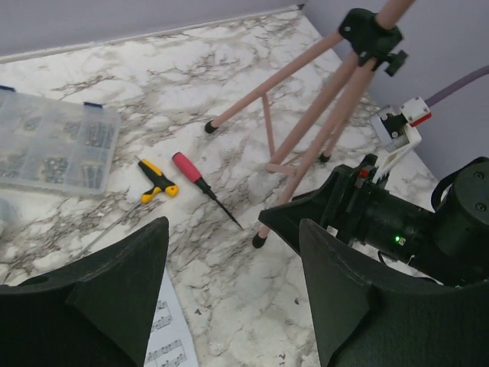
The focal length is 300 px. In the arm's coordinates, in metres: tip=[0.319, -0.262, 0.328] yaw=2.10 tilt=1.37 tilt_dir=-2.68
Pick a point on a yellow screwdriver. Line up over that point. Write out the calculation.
Yellow screwdriver: at (157, 184)
Going straight down, the gripper lands at: (175, 300)
Gap right in the image ≈ -0.047 m
Gap up in the image ≈ 0.165 m
Image right, in the arm's axes = (cos(yaw), sin(yaw)) = (cos(2.10), sin(2.10)) = (-0.505, 0.863)
Image up, in the arm's axes = (-sin(yaw), cos(yaw)) = (-0.863, -0.505)
Move = gap right × image right + gap up × image up = -0.047 × (-0.505, 0.863) + 0.165 × (-0.863, -0.505) = (-0.119, -0.124) m
New position = tip + move = (0.319, -0.262) + (-0.119, -0.124) = (0.200, -0.386) m
Length of the move = √((-0.119)² + (-0.124)²) = 0.172 m
Already lined up (within 0.02 m)? 0.172 ≥ 0.02, so no
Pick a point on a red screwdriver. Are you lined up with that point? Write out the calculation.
Red screwdriver: at (195, 176)
Going straight down, the gripper lands at: (175, 300)
Gap right in the image ≈ 0.009 m
Gap up in the image ≈ 0.186 m
Image right, in the arm's axes = (cos(yaw), sin(yaw)) = (cos(2.10), sin(2.10)) = (-0.505, 0.863)
Image up, in the arm's axes = (-sin(yaw), cos(yaw)) = (-0.863, -0.505)
Move = gap right × image right + gap up × image up = 0.009 × (-0.505, 0.863) + 0.186 × (-0.863, -0.505) = (-0.165, -0.086) m
New position = tip + move = (0.319, -0.262) + (-0.165, -0.086) = (0.154, -0.348) m
Length of the move = √((-0.165)² + (-0.086)²) = 0.186 m
Lined up (within 0.02 m)? 0.186 ≥ 0.02, so no
